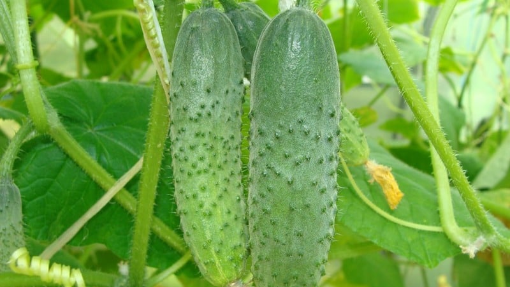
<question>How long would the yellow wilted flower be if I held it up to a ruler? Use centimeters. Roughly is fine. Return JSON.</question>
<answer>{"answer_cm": 2}</answer>
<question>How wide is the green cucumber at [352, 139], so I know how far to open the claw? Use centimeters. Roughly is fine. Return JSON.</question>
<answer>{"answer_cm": 1}</answer>
